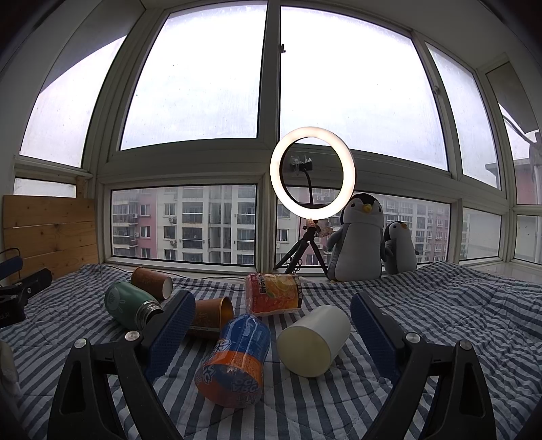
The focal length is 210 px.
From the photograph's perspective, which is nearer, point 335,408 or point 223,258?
point 335,408

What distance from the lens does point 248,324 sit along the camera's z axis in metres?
0.24

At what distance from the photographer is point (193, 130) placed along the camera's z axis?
65.1 centimetres

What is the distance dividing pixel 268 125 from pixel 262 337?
2.110 ft

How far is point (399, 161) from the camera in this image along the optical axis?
69.4cm

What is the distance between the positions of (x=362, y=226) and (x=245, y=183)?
407 millimetres

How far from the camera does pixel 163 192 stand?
2.322 feet

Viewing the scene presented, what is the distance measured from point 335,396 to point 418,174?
81.8 cm

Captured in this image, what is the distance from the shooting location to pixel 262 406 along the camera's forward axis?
16.2cm

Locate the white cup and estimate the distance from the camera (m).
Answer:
(313, 340), 0.207 m

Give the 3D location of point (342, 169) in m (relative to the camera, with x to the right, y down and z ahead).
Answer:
(0.174, -0.162, 0.472)

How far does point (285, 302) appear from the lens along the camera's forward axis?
36.7 cm

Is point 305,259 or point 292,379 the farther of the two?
point 305,259

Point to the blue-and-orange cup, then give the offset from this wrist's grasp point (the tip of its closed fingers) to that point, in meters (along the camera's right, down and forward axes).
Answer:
(237, 360), offset (-0.032, 0.079, 0.037)

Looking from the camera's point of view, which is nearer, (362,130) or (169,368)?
(169,368)

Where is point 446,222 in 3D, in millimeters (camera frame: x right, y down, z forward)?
(842, -60, 743)

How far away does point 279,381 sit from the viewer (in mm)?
205

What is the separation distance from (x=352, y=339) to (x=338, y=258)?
363 mm

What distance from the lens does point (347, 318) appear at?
10.38 inches
